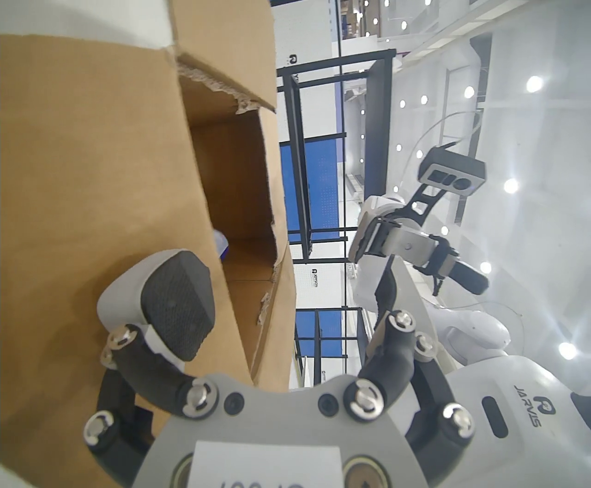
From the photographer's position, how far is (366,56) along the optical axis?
66.7 centimetres

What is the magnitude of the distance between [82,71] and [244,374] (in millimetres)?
198

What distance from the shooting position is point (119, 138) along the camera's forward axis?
83 millimetres

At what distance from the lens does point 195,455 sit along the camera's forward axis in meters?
0.049

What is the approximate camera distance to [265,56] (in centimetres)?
25.4

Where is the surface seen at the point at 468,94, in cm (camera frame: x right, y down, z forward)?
(351.7, -288.9, 386.4)

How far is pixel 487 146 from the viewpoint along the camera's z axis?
381.5 cm

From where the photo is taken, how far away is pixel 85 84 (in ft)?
0.228

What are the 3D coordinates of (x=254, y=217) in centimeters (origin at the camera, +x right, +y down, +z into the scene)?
(-5.6, -6.0, 43.7)

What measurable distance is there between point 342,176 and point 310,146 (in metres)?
0.597

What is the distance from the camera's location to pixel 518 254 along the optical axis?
3.547 metres

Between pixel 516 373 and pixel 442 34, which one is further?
pixel 442 34

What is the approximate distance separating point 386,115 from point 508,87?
4.541m

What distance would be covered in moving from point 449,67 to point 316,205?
13.740ft

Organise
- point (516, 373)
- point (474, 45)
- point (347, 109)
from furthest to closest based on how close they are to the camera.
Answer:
1. point (474, 45)
2. point (347, 109)
3. point (516, 373)

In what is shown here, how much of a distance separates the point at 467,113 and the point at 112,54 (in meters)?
5.913

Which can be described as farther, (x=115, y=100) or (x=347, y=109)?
(x=347, y=109)

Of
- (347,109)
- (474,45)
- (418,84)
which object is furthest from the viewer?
(418,84)

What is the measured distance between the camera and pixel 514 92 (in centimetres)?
305.6

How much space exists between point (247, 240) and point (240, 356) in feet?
0.991

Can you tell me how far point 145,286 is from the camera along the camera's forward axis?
0.247 feet

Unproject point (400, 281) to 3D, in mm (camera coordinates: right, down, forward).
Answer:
(54, 15, 100)

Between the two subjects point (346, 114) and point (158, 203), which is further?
point (346, 114)
